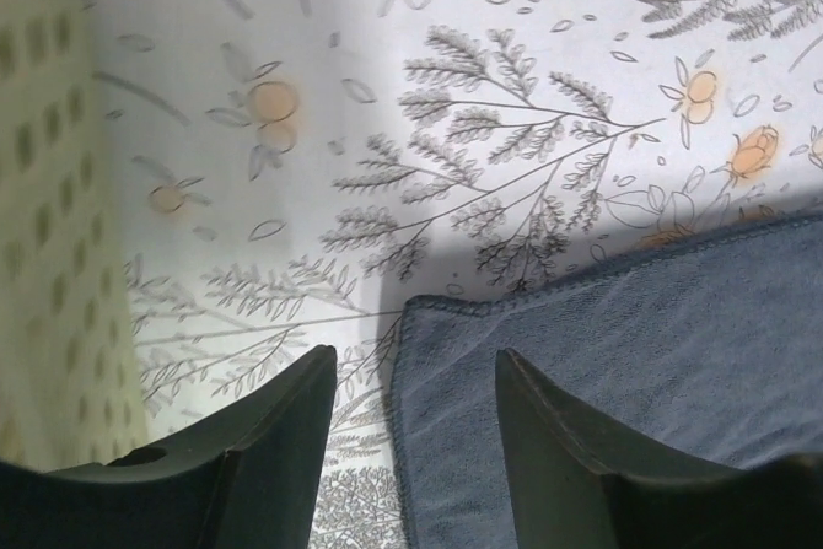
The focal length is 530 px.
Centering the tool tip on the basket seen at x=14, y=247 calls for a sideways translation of 0.066 m to the left.
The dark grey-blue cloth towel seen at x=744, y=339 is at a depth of 0.248 m.
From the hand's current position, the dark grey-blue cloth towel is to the right.
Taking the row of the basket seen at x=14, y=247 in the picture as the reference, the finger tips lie below it.
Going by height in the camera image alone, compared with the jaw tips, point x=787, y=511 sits lower.
